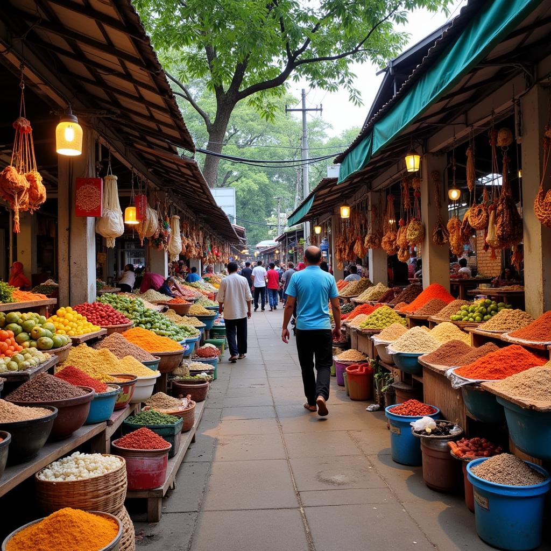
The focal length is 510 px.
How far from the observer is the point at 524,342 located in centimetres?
437

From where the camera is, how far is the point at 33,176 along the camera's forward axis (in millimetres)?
4906

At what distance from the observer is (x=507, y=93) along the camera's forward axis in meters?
5.72

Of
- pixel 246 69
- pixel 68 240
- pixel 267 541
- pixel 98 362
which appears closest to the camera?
pixel 267 541

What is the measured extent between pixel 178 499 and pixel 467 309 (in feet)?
13.5

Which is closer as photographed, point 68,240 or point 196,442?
point 196,442

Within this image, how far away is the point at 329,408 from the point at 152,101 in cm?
462

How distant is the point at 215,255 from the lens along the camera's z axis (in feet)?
89.1

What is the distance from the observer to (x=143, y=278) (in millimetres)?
11523

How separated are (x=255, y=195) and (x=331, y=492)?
181ft

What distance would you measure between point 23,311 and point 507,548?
552cm

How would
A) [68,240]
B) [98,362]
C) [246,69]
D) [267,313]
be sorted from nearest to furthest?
[98,362], [68,240], [246,69], [267,313]

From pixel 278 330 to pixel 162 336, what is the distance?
32.0 ft

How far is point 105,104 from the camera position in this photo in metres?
7.06

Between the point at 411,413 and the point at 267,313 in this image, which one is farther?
the point at 267,313

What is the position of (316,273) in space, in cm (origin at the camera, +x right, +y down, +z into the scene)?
(55, -3, 682)

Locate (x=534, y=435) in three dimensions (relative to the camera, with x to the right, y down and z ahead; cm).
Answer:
(161, 99, 316)

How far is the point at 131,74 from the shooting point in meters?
5.34

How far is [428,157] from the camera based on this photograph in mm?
8055

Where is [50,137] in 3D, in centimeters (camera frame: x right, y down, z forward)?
(-371, -228, 839)

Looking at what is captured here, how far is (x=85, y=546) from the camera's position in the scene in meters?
2.56

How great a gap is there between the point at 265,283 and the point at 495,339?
18352mm

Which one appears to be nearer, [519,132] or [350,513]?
[350,513]
